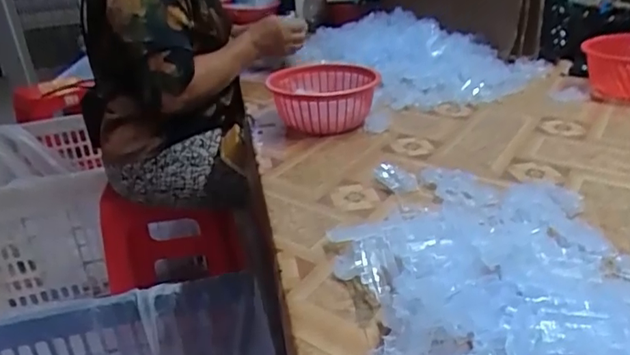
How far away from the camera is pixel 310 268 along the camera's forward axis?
55.3 centimetres

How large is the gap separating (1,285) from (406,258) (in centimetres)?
160.3

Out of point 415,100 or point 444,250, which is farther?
point 415,100

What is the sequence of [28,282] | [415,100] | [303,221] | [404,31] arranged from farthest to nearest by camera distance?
[28,282]
[404,31]
[415,100]
[303,221]

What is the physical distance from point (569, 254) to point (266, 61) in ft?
2.813

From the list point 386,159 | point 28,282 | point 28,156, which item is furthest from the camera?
point 28,156

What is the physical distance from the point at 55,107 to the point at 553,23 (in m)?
1.941

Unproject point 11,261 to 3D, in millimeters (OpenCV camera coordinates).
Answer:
(-923, 255, 1635)

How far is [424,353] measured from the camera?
1.317 ft

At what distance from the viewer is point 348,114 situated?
0.847 metres

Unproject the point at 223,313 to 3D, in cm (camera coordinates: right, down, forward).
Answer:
(-17.5, 26.1, 103.1)

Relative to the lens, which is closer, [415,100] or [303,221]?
[303,221]

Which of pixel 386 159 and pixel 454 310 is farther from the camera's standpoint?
pixel 386 159

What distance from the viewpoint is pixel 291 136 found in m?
0.887

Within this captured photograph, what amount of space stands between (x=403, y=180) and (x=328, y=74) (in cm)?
31.6

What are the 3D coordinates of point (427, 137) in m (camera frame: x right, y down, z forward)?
(0.169, -0.060, 0.811)

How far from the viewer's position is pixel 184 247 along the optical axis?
171.5 cm

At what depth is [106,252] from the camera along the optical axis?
158.7cm

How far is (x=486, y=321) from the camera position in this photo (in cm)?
41.0

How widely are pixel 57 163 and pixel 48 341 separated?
1155 millimetres

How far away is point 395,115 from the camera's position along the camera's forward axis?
910 mm

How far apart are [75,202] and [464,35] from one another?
44.99 inches

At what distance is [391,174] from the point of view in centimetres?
70.2
